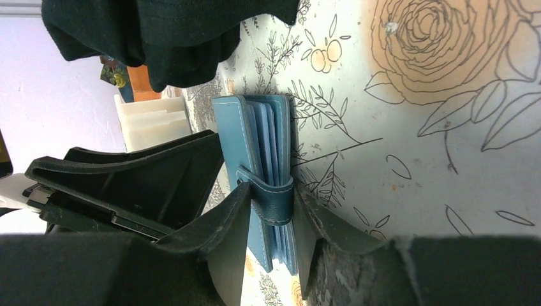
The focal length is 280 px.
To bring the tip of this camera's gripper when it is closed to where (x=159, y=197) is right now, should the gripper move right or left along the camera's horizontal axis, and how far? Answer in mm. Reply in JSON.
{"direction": "left", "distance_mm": 78}

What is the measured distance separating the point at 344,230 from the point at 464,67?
0.054m

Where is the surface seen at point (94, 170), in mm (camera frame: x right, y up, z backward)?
(-108, -9, -165)

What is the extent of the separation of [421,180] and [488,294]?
0.200 feet

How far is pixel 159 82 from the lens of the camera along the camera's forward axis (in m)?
0.157

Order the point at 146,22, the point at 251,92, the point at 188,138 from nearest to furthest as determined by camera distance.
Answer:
1. the point at 146,22
2. the point at 251,92
3. the point at 188,138

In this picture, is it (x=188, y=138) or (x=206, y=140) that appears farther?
(x=188, y=138)

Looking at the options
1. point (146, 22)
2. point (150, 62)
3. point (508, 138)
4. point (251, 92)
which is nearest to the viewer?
point (508, 138)

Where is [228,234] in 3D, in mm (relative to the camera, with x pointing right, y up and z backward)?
(-13, -24, -83)

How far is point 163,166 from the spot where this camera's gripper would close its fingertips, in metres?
0.088

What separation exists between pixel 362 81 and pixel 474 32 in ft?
0.119

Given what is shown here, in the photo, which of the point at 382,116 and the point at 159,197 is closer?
the point at 382,116

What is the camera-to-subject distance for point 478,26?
6.4 centimetres

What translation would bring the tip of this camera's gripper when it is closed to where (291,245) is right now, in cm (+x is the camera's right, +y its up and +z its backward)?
(1.1, -3.2, -0.7)

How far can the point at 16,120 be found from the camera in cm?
63.5

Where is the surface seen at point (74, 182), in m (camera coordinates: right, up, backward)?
(-0.120, -0.016, -0.165)

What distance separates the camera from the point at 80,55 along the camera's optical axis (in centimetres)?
16.8

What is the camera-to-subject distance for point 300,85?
0.129 meters

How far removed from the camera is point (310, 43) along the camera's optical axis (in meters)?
0.117

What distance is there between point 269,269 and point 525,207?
5.25 inches

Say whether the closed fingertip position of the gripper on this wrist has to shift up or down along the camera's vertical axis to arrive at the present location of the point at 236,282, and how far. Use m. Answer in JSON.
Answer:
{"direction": "down", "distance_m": 0.028}

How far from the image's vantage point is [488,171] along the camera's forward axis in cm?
6.8

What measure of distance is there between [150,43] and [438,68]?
0.126 meters

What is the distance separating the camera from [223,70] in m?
0.212

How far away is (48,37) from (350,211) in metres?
0.881

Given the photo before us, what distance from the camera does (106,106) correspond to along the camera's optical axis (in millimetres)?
718

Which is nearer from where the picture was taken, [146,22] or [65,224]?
[146,22]
